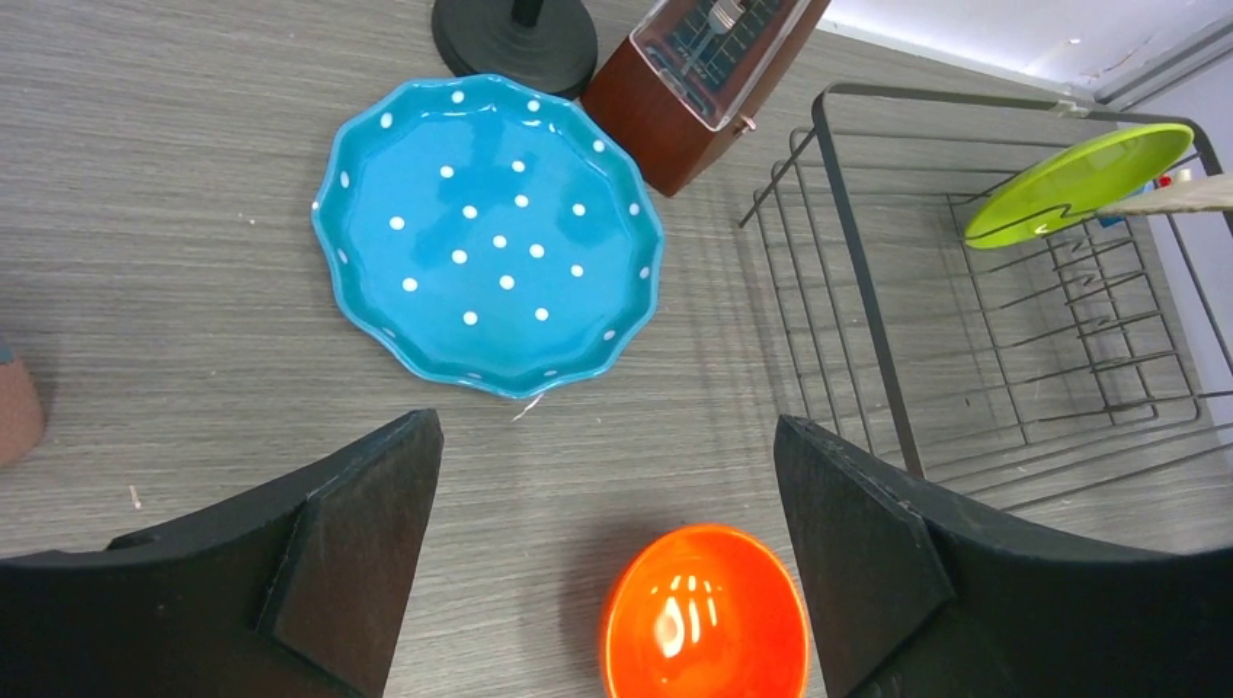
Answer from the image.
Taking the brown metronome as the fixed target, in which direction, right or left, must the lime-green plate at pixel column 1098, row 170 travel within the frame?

left

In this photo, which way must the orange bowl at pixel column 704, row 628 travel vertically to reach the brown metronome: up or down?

up

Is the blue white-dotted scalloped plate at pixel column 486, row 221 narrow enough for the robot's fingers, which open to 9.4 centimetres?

no

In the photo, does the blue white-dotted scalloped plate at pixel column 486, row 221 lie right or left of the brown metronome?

left

